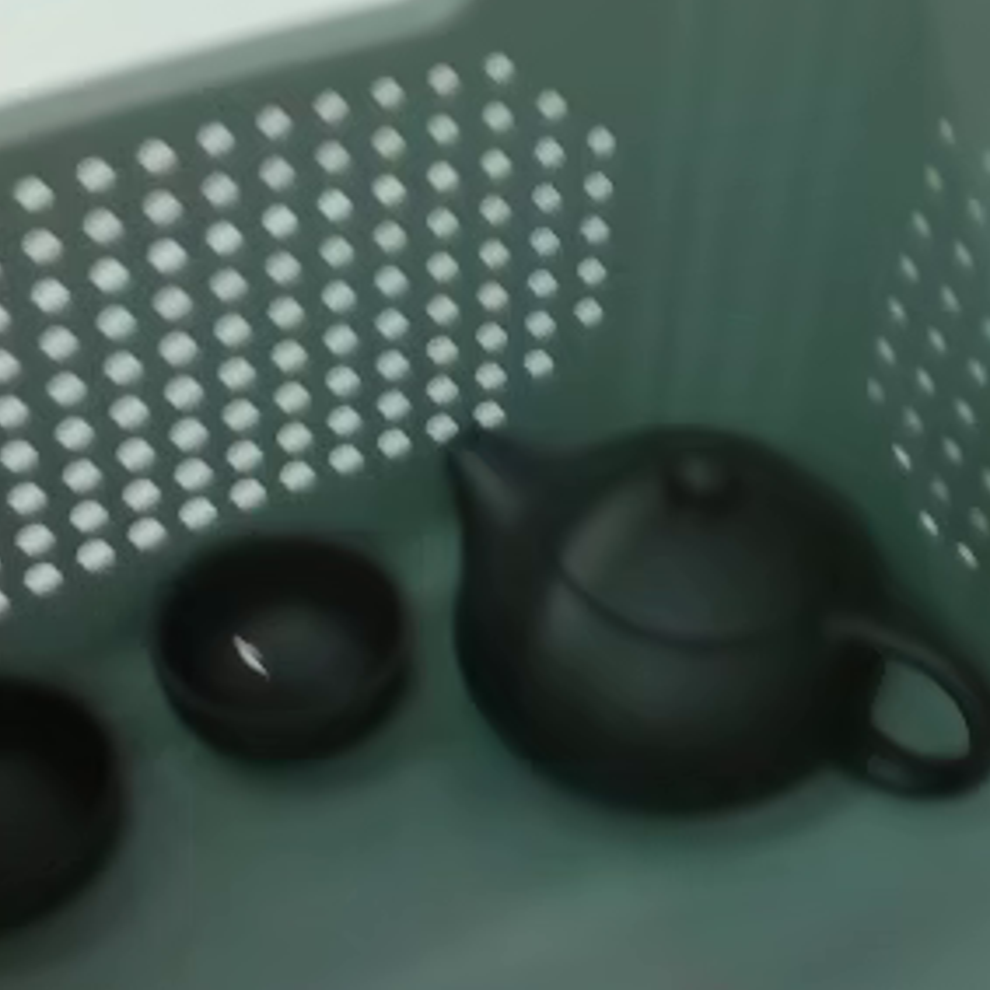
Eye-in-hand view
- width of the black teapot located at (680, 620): 9 centimeters
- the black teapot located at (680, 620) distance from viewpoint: 37 centimeters
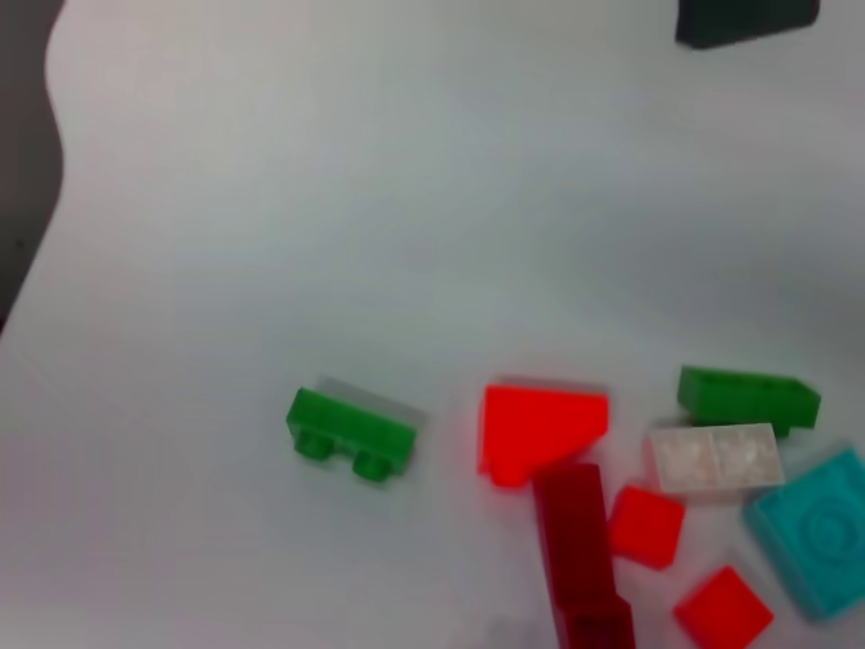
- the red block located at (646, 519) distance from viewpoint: 21 centimeters
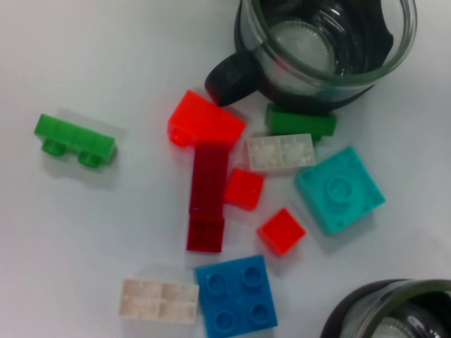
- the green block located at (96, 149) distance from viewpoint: 19 centimeters
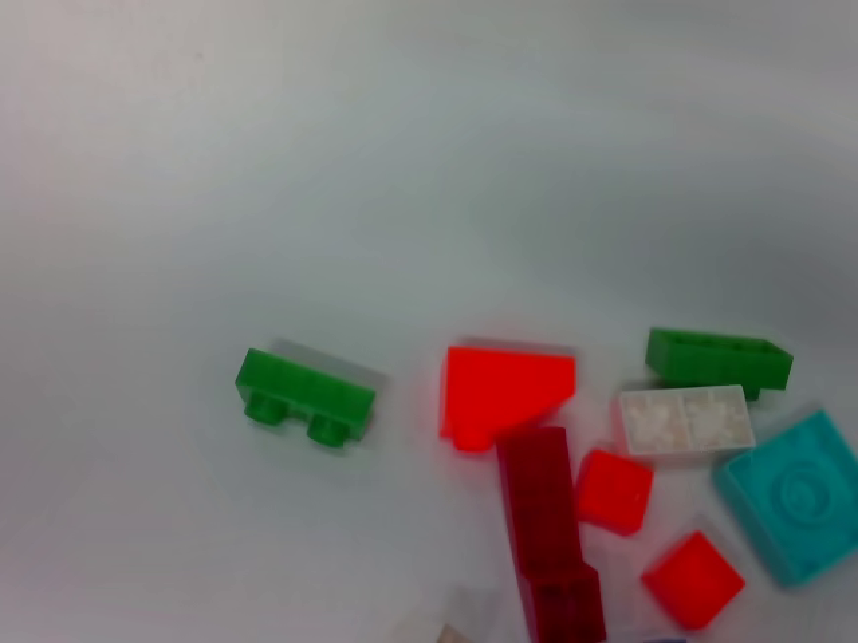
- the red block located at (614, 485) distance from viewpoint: 20 centimeters
